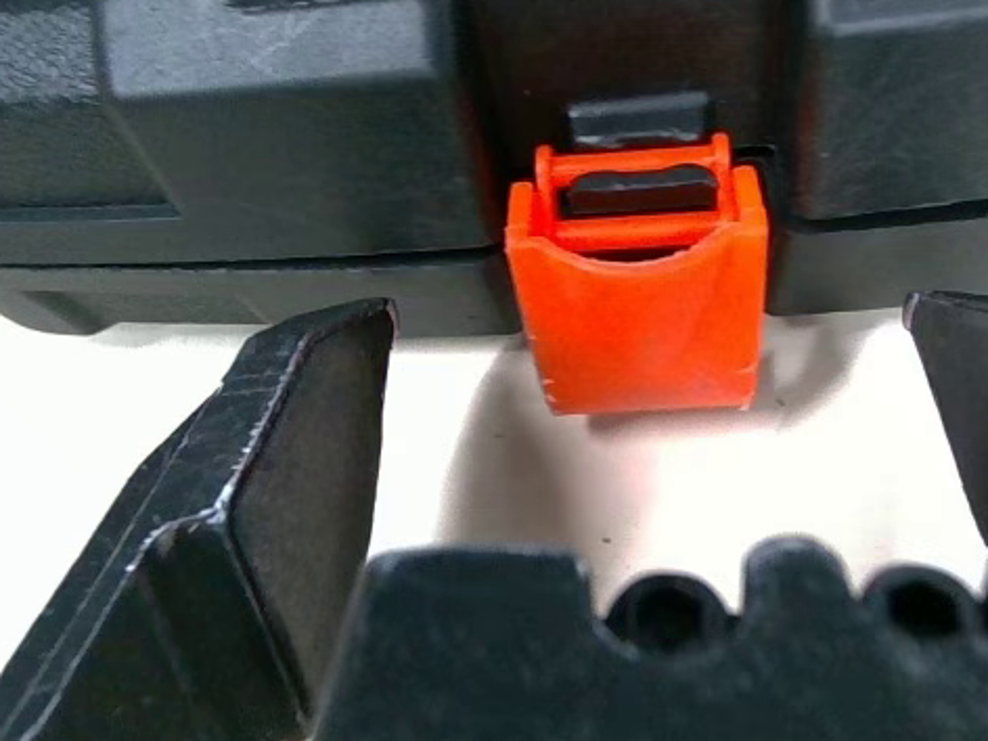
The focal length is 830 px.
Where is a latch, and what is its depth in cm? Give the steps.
Location: (637, 285)
Opposite edges: (511, 282), (766, 268)
Apparent span = sqrt((766 - 511)^2 + (282 - 268)^2) = 255 px
Actual span: about 2.8 cm
Depth = focal length * actual span / apparent span = 830 * 2.8 / 255 = 9.1 cm
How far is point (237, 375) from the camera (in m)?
0.072
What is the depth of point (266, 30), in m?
0.081
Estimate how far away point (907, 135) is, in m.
0.087
